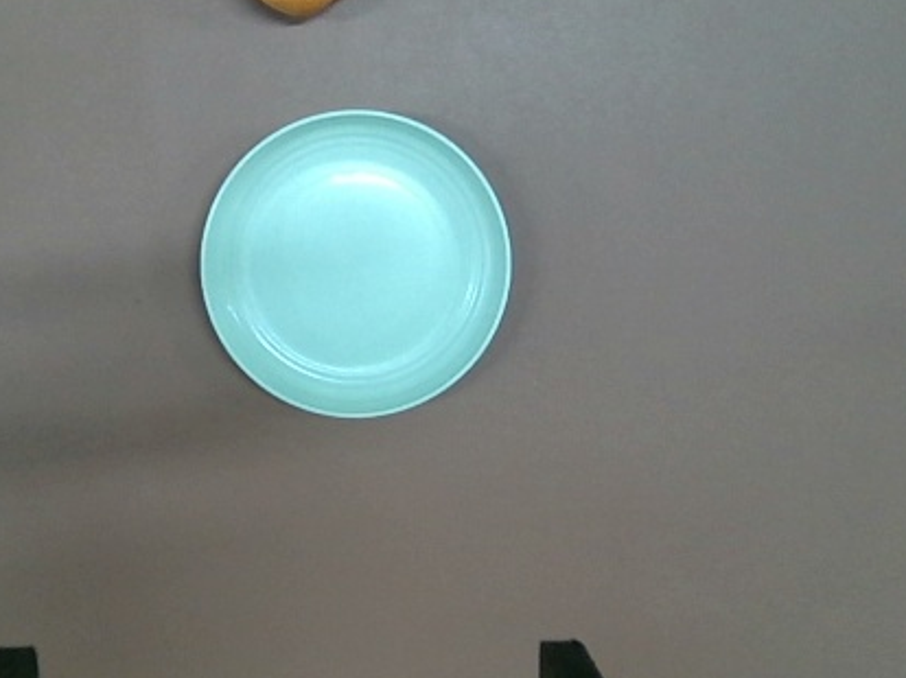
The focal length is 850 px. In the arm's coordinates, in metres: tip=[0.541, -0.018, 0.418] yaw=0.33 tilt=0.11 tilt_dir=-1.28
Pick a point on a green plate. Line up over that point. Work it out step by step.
Green plate: at (357, 263)
Where the gripper would land: (340, 277)
Error right in the image ≈ 0.011 m
Error up in the image ≈ 0.008 m
Image right, in the arm's axes = (cos(yaw), sin(yaw)) = (cos(0.33), sin(0.33)) = (0.946, 0.324)
Image up, in the arm's axes = (-sin(yaw), cos(yaw)) = (-0.324, 0.946)
Move = error right * image right + error up * image up = 0.011 * (0.946, 0.324) + 0.008 * (-0.324, 0.946) = (0.008, 0.011) m
Target = tip + move = (0.541, -0.018) + (0.008, 0.011) = (0.549, -0.007) m
Distance to move = sqrt(0.008^2 + 0.011^2) = 0.014 m
Lined up to begin with (within 0.02 m)? 0.014 < 0.02, so yes
